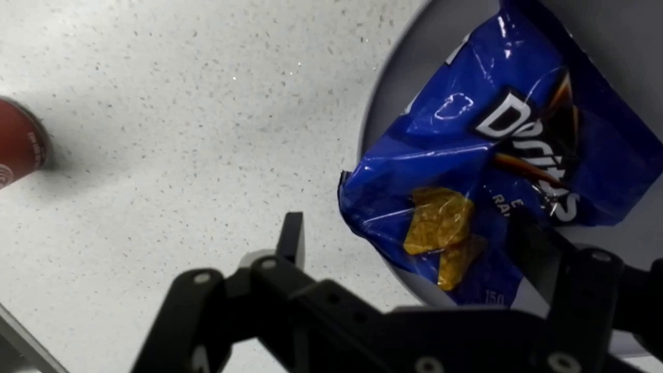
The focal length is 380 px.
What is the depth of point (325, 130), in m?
0.23
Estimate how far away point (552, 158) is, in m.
0.16
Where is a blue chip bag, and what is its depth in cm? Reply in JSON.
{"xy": [516, 135], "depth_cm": 15.2}
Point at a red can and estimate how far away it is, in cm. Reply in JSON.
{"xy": [24, 140], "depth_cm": 24.8}
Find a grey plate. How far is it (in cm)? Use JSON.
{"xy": [613, 26], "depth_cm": 17.2}
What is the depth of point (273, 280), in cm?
10.4
